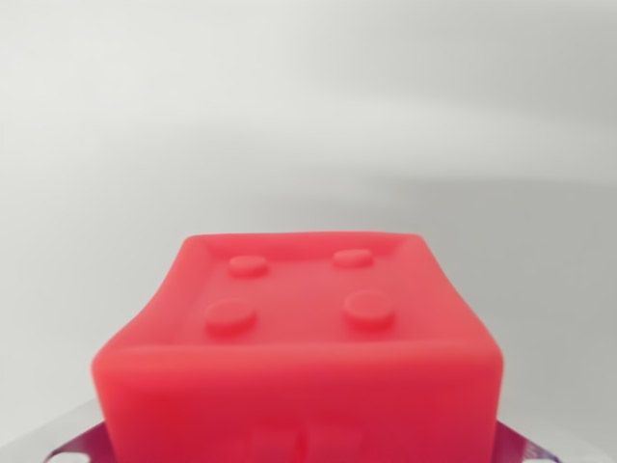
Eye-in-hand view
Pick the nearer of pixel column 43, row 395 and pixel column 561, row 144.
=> pixel column 561, row 144
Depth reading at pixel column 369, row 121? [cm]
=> around 18.1 centimetres
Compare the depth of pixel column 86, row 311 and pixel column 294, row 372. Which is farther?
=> pixel column 86, row 311
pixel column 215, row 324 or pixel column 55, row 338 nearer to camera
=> pixel column 215, row 324
